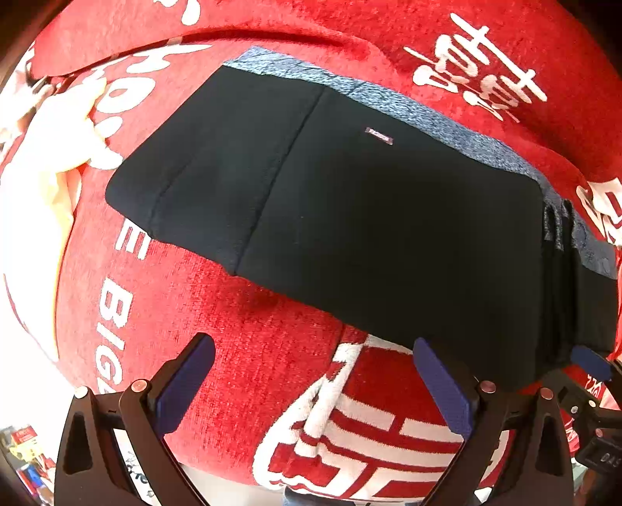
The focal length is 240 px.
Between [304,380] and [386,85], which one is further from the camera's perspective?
[386,85]

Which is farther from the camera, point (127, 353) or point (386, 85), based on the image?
point (386, 85)

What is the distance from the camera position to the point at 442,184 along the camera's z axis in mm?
151

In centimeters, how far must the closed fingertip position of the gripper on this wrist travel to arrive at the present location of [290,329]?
1.8

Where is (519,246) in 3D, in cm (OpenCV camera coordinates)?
(17.3, -1.6, 14.5)

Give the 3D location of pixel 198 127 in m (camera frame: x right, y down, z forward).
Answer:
(-0.072, -0.087, 0.121)

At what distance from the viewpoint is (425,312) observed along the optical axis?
0.133m

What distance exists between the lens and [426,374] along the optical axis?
0.282 ft

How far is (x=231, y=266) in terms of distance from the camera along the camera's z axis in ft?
0.403

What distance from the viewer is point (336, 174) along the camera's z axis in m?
0.142

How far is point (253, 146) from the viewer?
0.132 m

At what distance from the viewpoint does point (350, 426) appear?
0.139 m

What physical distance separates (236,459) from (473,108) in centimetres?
42.2

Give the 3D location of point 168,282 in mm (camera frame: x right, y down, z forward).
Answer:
(-89, 11, 129)

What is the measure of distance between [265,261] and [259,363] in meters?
0.063

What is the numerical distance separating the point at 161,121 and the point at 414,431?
31.4cm

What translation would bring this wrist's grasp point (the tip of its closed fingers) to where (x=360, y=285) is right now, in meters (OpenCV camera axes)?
(0.027, -0.023, 0.001)

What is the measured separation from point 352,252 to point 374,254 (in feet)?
0.046

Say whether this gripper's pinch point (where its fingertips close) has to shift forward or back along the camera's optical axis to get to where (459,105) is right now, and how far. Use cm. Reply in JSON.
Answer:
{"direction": "forward", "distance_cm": 6.4}

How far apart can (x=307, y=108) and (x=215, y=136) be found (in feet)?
0.216

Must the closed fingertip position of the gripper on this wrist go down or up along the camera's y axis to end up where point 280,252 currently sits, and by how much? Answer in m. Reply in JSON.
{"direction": "up", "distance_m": 0.042}

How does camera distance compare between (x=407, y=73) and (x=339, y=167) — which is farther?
(x=407, y=73)

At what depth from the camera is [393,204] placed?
144mm

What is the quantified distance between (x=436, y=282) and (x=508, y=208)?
10.8cm

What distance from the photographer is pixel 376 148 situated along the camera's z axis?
0.150m
